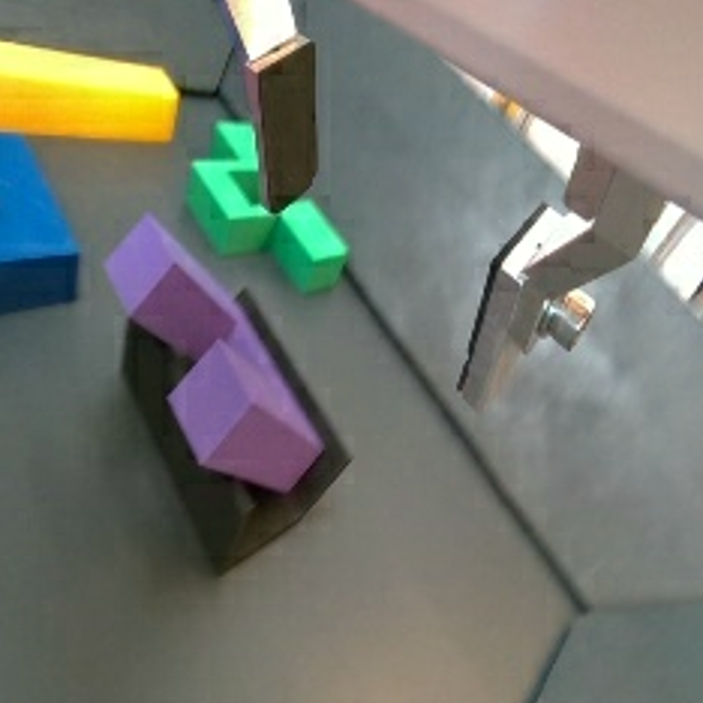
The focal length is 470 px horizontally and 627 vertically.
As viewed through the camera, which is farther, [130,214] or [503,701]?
[130,214]

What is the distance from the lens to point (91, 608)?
0.690ft

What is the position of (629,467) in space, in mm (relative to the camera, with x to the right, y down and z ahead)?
(221, 69, 372)

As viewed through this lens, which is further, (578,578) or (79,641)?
(578,578)

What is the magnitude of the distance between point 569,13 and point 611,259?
0.130ft

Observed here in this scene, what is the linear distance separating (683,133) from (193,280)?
216mm

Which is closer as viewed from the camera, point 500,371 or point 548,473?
point 500,371

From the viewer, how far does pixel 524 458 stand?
38.8cm

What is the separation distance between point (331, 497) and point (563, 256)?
0.780 feet

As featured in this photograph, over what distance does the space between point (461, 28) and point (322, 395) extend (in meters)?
0.298

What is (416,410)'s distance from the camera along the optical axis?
402 millimetres

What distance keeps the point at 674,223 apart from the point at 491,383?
42.5cm

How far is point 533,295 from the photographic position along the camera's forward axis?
0.336 feet

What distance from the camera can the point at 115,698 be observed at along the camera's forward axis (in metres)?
0.196

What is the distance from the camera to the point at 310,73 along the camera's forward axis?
0.145 meters

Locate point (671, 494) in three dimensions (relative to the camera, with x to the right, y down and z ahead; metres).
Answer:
(0.248, 0.083, 0.362)

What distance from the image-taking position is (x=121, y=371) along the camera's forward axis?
28.8 cm

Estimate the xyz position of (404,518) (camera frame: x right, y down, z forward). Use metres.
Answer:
(0.037, 0.088, 0.327)

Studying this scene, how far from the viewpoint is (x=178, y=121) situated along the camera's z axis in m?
0.493

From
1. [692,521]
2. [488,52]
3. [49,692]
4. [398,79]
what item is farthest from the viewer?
[398,79]

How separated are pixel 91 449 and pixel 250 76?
19.1 cm

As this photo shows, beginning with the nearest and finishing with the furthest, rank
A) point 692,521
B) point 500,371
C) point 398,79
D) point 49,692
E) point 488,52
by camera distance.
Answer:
point 488,52
point 500,371
point 49,692
point 692,521
point 398,79

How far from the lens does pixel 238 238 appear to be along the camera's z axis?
0.400m
